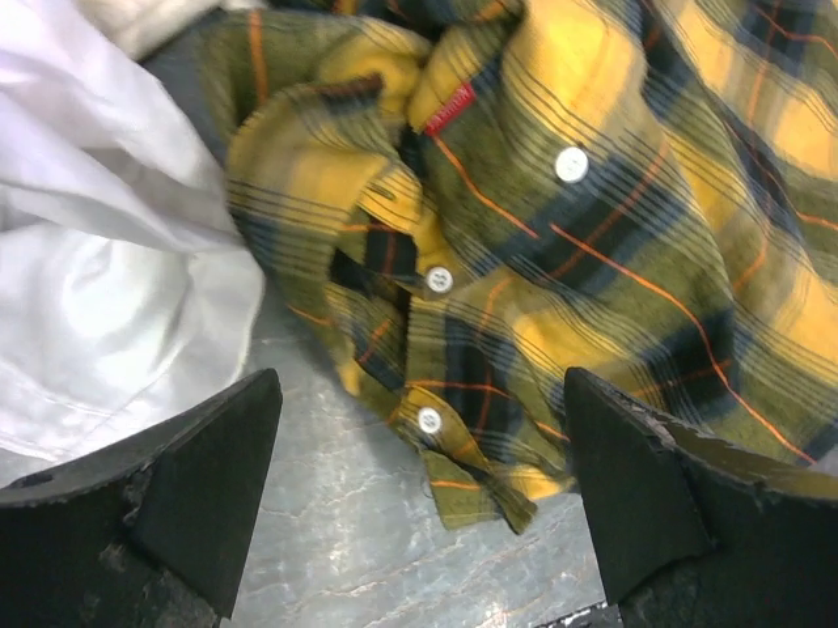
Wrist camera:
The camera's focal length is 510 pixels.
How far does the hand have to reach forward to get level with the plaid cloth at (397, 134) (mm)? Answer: Something like 116 millimetres.
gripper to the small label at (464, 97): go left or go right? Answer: Confirmed: right.
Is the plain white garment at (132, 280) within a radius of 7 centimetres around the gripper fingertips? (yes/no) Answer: no
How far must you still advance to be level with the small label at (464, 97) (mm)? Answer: 111 millimetres from the fingertips.
